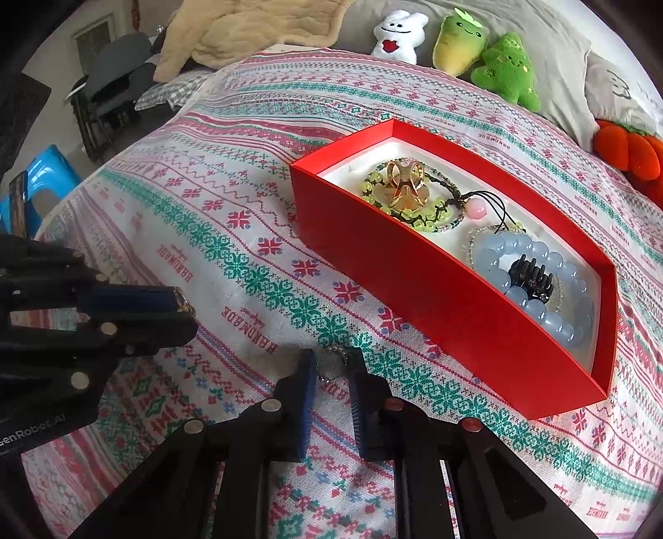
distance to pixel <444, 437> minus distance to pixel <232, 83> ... -31.6 cm
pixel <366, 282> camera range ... 13.3 cm
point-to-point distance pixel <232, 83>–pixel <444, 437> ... 63.6 cm
